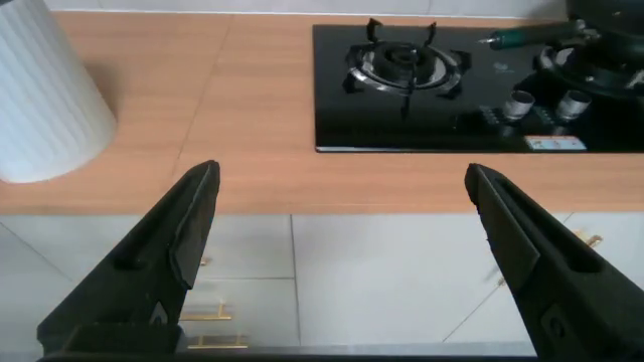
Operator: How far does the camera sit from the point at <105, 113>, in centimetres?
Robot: 44.9cm, roughly.
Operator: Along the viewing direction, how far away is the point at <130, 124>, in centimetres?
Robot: About 48.2cm.
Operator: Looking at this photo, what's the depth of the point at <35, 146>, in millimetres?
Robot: The point at <35, 146> sits about 399mm away.
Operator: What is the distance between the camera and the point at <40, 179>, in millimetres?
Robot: 428mm.
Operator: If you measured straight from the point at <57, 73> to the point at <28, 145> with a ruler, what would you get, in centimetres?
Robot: About 9.9cm apart.
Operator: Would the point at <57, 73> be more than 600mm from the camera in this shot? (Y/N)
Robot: N
